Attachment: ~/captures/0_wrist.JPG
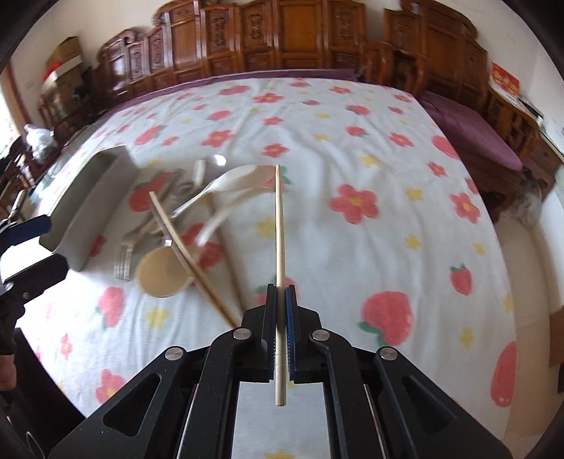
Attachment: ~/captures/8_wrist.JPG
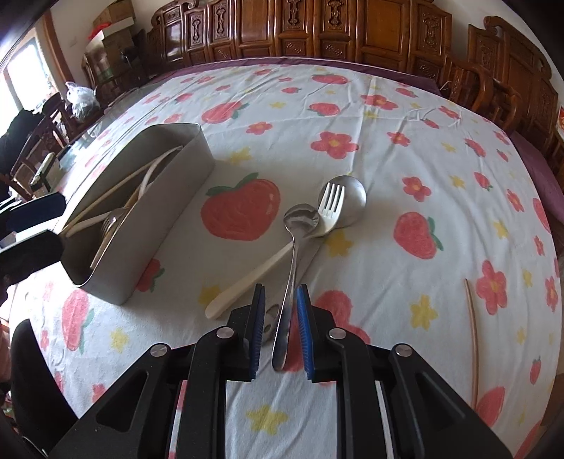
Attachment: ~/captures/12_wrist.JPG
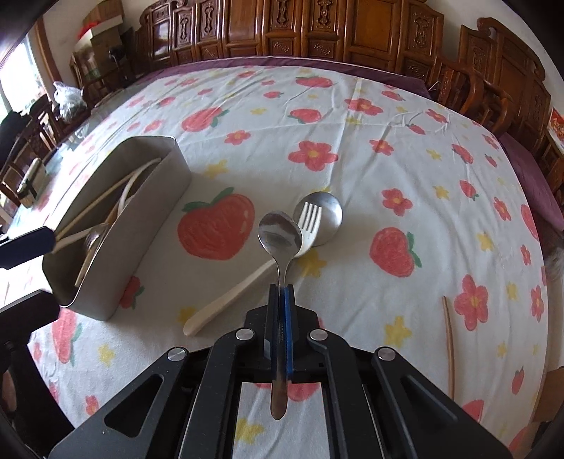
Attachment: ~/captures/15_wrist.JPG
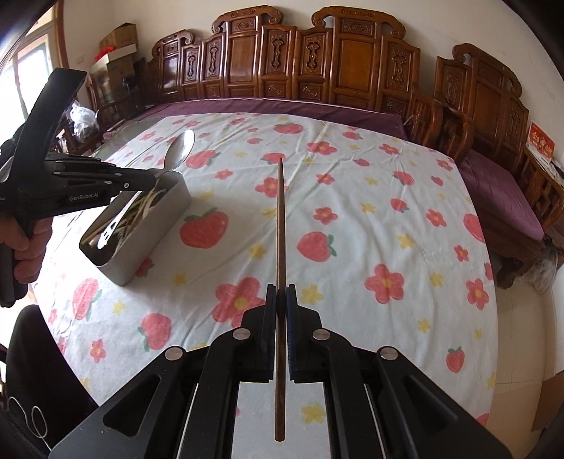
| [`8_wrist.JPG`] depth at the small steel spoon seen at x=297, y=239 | 7 inches |
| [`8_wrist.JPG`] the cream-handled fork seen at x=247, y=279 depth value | 6 inches |
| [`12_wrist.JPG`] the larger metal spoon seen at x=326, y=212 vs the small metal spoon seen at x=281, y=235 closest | The small metal spoon |
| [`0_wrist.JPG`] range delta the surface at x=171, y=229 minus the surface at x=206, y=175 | -2 inches |
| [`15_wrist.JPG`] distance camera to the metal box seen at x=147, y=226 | 11 inches |
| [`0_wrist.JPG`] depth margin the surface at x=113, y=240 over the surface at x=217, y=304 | 2 inches |
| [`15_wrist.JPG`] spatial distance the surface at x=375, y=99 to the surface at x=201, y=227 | 45 inches |
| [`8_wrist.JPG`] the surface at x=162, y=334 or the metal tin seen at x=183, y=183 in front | The surface at x=162, y=334 |
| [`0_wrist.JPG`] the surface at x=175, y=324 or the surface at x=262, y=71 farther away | The surface at x=262, y=71 |
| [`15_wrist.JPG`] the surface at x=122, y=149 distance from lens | 23 inches |
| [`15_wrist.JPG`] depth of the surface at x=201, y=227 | 13 inches |
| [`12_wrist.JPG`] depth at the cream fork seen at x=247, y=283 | 7 inches |
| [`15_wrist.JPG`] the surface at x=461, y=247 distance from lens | 11 inches |
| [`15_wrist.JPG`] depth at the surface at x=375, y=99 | 36 inches |
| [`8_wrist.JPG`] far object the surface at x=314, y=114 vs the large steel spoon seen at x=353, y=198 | The surface at x=314, y=114 |
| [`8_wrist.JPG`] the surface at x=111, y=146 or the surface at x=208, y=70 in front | The surface at x=111, y=146 |
